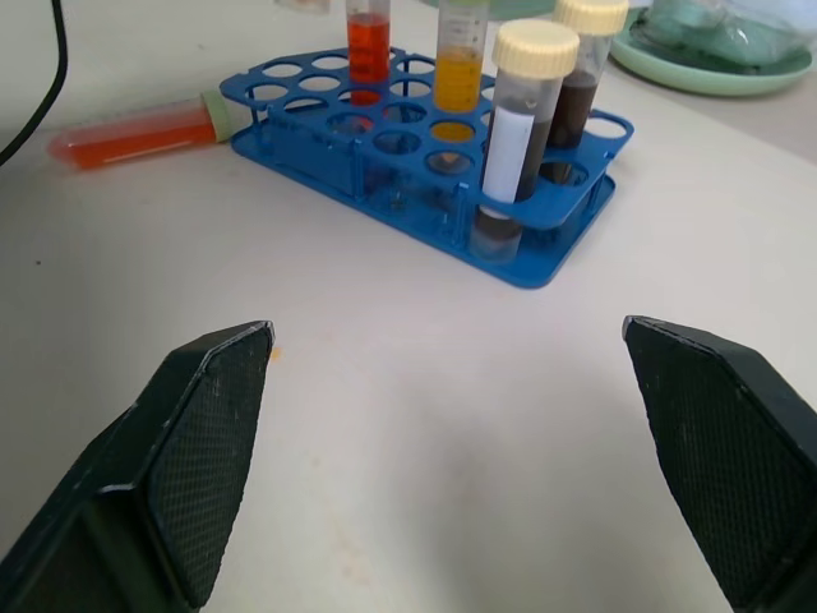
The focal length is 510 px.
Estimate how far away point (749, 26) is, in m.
0.426
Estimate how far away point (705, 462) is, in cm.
7.4
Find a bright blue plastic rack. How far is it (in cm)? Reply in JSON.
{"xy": [370, 156], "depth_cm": 27.4}
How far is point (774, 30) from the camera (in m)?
0.430
